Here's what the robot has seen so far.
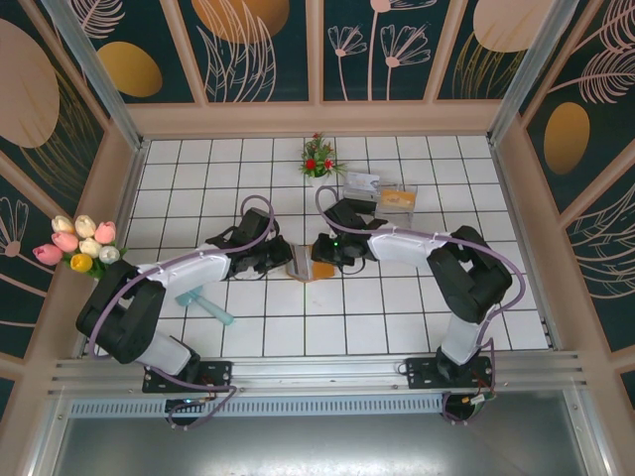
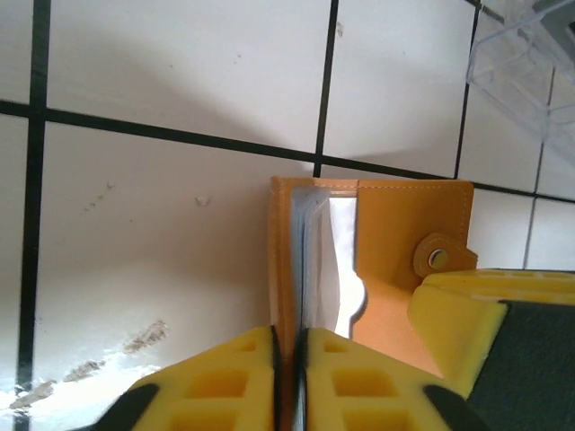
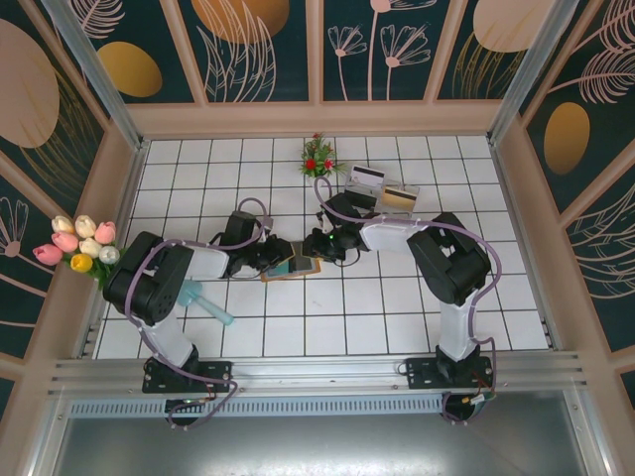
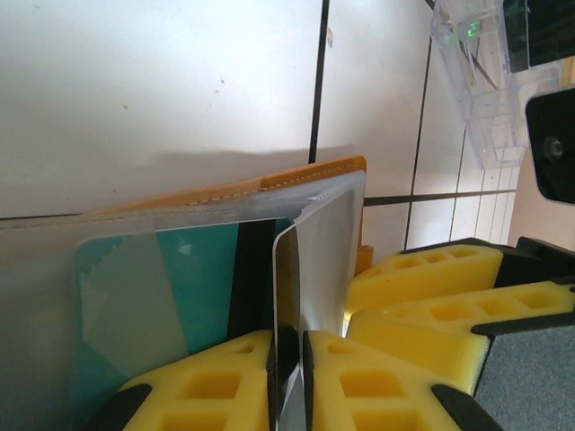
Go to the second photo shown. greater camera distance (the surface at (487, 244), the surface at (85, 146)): The surface at (487, 244)
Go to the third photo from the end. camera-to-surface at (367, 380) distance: 7.2 cm
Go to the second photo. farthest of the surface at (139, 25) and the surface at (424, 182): The surface at (424, 182)
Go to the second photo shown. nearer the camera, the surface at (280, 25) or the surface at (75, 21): The surface at (75, 21)
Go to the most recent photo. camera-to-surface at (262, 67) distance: 9.5 cm
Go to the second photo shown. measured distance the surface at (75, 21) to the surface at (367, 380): 12.2 cm
